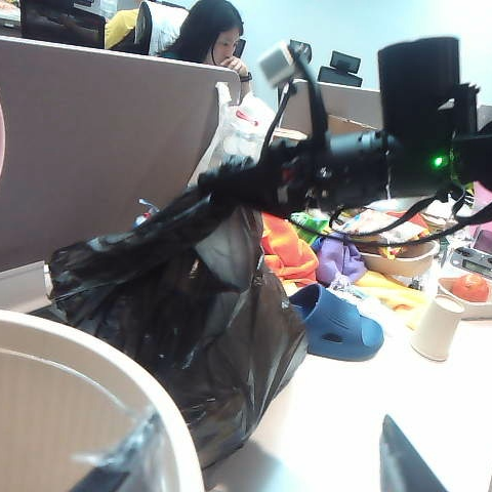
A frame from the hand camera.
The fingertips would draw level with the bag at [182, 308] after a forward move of 28 centimeters.
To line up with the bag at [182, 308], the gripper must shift left.
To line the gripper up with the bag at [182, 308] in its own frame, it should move 11 centimeters left and 17 centimeters down.
